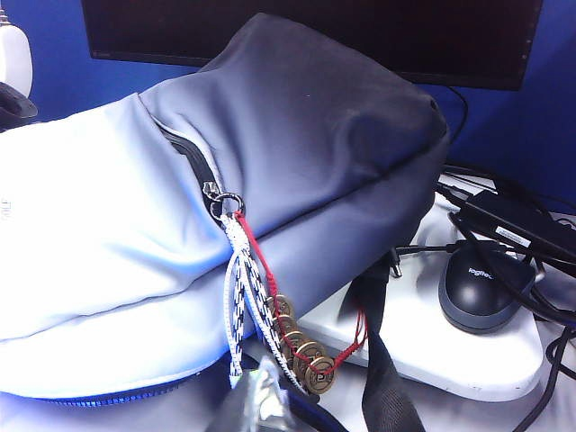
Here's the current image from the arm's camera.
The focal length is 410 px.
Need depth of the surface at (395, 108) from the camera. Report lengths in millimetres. Roughly 300 millimetres from the viewpoint.
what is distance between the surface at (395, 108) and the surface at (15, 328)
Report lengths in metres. Roughly 0.29 metres in a straight line.
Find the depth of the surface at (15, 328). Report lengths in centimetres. Looks like 25 centimetres.
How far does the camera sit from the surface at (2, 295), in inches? Somewhere near 10 inches.
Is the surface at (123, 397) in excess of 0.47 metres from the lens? nope
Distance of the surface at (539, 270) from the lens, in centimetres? The surface at (539, 270) sits about 41 centimetres away.
